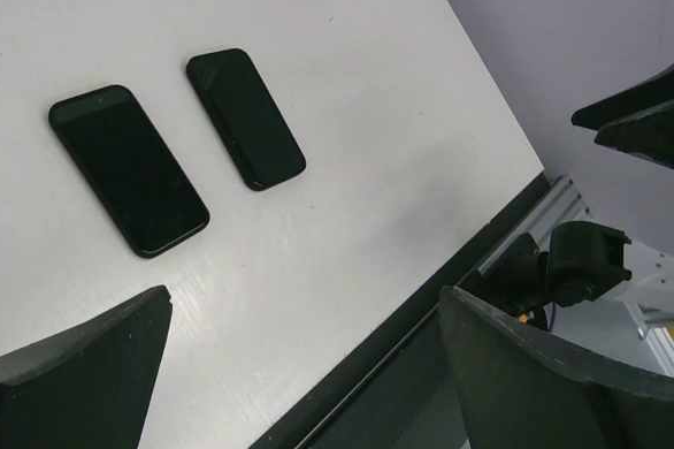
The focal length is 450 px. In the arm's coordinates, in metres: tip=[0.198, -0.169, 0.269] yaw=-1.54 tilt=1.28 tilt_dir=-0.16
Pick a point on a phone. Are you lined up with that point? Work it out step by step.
Phone: at (102, 127)
Where the gripper would land if it went straight down: (137, 358)
Error right in the picture ≈ -0.054 m
Error up in the picture ≈ 0.189 m
Picture right, in the arm's axes = (cos(yaw), sin(yaw)) = (cos(-1.54), sin(-1.54)) = (0.031, -1.000)
Picture up, in the arm's axes = (-sin(yaw), cos(yaw)) = (1.000, 0.031)
Move = error right · picture right + error up · picture up = -0.054 · (0.031, -1.000) + 0.189 · (1.000, 0.031) = (0.187, 0.060) m
New position = tip + move = (0.198, -0.169) + (0.187, 0.060) = (0.385, -0.109) m
Length of the move = √(0.187² + 0.060²) = 0.196 m
Lined up (within 0.02 m)? 0.196 ≥ 0.02, so no
